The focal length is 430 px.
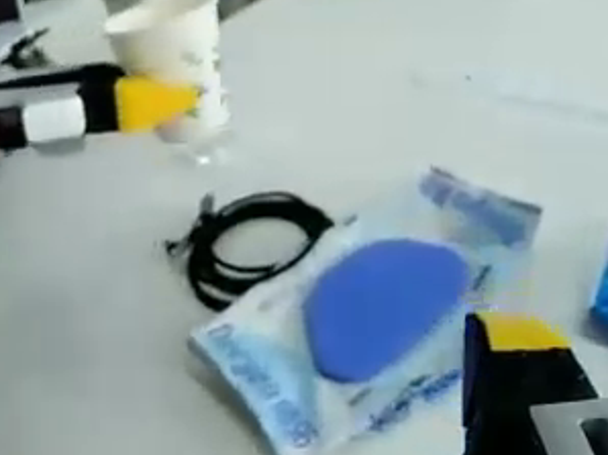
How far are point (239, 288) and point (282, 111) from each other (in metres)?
0.238

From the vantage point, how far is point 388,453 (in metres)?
0.198

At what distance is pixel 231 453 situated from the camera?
21.0 centimetres

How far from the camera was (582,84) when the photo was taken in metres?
0.380

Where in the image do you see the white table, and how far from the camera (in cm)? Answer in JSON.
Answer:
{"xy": [531, 39], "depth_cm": 46.8}

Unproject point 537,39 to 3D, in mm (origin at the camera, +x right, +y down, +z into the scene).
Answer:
(317, -216, 467)

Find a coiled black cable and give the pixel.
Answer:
(243,245)

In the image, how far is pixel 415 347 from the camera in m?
0.232

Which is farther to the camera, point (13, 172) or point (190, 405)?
point (13, 172)

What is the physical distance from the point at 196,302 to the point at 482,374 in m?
0.235

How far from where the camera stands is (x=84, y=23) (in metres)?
1.634

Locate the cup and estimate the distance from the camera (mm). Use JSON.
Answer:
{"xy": [170, 43], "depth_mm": 205}

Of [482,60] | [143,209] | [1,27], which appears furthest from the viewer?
[1,27]

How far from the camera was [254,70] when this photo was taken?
551 mm

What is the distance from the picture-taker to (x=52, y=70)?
0.236 m

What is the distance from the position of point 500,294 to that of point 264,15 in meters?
0.687

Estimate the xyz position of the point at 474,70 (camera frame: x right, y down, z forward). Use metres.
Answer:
(0.200, -0.164, 0.442)

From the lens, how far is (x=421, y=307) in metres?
0.247

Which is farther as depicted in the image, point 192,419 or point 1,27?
point 1,27

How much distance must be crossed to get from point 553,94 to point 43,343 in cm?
50.9
